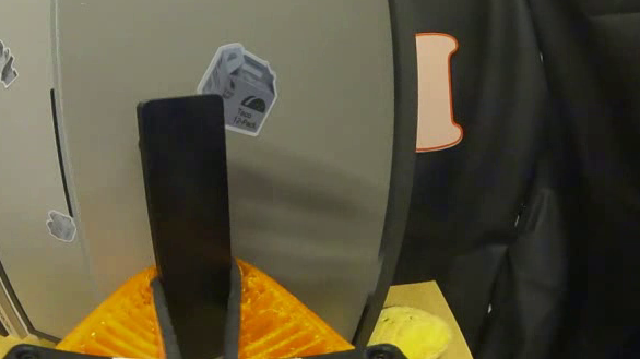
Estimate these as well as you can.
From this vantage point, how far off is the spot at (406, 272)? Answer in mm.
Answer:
about 743 millimeters
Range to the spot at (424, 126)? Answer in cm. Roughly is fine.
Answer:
about 66 centimeters
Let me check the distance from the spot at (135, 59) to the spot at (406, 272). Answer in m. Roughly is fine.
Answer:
about 0.74 meters
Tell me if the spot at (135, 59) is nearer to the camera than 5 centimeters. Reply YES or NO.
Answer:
NO
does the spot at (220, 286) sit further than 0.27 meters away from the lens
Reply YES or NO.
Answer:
NO
